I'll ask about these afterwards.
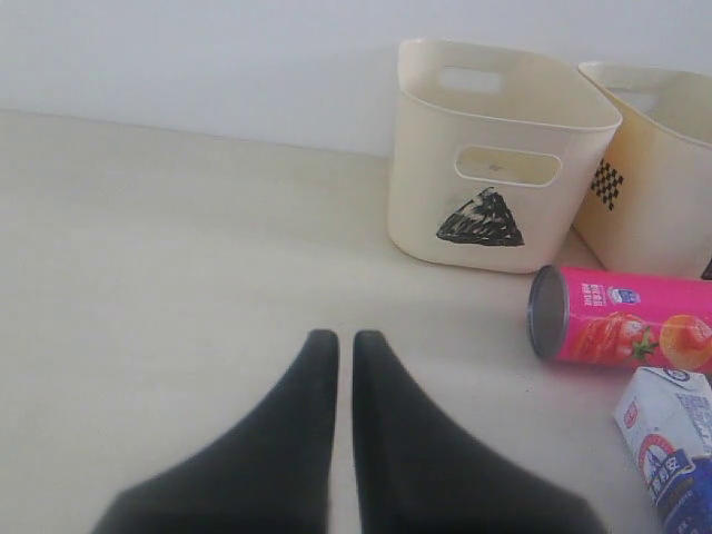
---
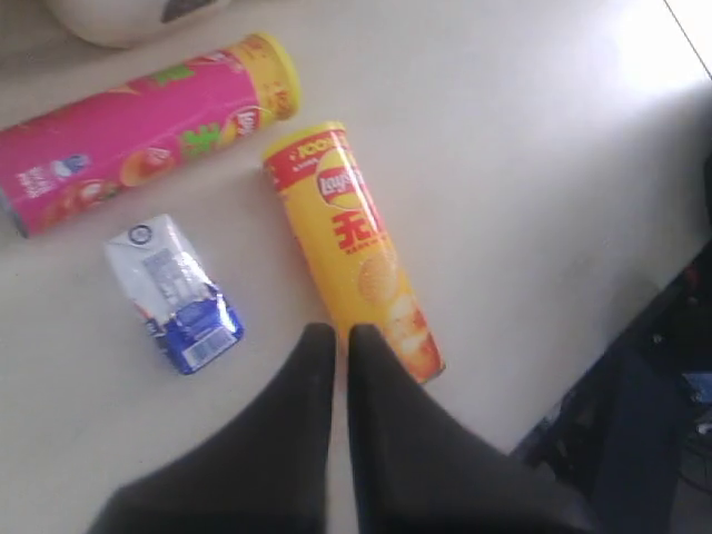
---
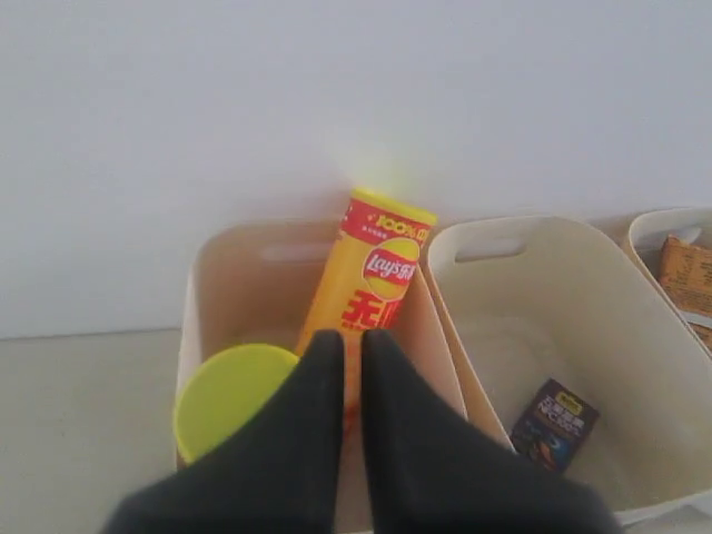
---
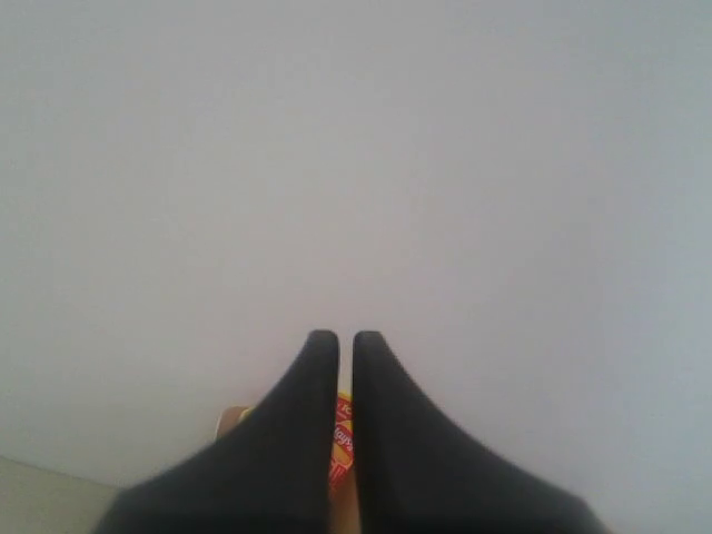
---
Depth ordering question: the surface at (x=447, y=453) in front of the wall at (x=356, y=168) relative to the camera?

yes

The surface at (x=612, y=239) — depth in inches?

27.4 in

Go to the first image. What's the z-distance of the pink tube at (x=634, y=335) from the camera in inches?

14.4 in

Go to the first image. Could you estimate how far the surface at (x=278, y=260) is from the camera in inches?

18.7 in

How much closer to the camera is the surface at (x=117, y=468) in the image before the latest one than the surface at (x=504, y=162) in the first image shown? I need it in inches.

6.4 in

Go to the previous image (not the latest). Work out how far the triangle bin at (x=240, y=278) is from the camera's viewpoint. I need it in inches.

19.3 in

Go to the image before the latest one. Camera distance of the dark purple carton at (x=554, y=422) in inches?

17.9 in

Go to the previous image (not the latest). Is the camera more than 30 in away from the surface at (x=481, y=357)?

no

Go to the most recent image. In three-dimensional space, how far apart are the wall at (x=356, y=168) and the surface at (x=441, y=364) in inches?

11.0 in

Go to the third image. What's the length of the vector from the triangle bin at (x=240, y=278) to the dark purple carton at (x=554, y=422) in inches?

11.5 in

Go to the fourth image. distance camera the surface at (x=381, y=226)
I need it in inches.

26.4 in

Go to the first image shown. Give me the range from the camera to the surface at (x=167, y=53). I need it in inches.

25.1 in

